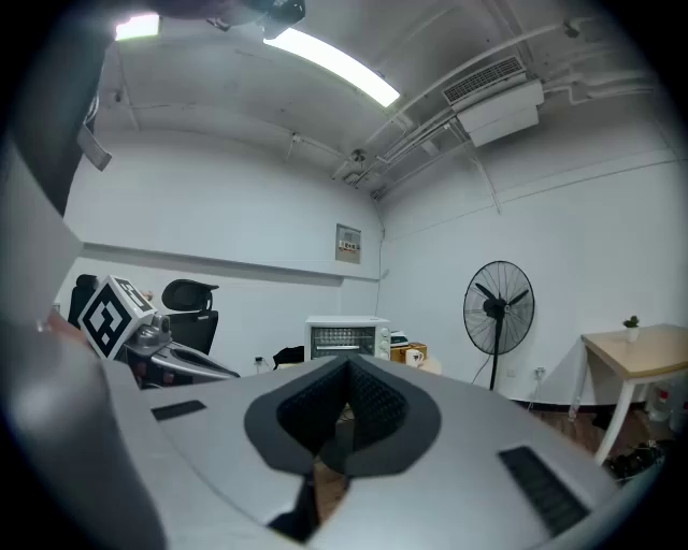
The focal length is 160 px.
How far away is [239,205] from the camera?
1578 millimetres

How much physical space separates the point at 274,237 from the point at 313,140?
1.312 m

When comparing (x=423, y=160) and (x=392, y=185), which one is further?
(x=392, y=185)

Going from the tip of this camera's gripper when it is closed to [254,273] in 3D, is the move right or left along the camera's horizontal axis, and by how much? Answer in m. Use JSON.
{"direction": "left", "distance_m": 1.075}

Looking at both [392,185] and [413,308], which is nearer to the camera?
[413,308]

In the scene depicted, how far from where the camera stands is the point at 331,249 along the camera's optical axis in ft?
7.302

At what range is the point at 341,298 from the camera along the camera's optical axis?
228.6 cm

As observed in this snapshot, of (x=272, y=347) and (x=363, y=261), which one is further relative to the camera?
(x=363, y=261)

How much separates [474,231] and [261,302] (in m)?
2.579

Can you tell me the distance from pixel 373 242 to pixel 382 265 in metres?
0.428

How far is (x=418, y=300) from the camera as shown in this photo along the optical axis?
2.069m

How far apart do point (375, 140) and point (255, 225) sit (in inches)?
77.57

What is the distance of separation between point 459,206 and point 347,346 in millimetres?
2037

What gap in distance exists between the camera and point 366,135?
1.781 meters

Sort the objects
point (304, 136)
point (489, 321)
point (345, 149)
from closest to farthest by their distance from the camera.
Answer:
point (489, 321), point (304, 136), point (345, 149)

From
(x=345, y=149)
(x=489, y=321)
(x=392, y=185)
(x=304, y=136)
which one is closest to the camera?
(x=489, y=321)

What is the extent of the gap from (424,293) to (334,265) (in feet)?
4.128

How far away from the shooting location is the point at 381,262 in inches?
107.94

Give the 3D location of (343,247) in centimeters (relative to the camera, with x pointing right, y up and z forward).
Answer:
(-6.2, 40.3, 234.7)

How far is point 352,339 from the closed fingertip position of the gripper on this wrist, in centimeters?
95.9

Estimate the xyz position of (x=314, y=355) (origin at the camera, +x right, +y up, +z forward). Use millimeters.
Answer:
(-167, -402, 759)

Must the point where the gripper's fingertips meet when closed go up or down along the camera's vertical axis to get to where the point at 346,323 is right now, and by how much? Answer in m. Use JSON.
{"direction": "down", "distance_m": 0.180}

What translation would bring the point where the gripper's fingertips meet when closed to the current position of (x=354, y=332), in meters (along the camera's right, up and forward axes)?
(0.049, -0.316, 0.900)

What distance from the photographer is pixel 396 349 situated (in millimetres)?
874

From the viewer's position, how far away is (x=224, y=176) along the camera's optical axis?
1.477 m

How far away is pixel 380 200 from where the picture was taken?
9.514ft

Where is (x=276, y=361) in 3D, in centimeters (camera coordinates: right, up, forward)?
(-44.4, -54.2, 90.0)
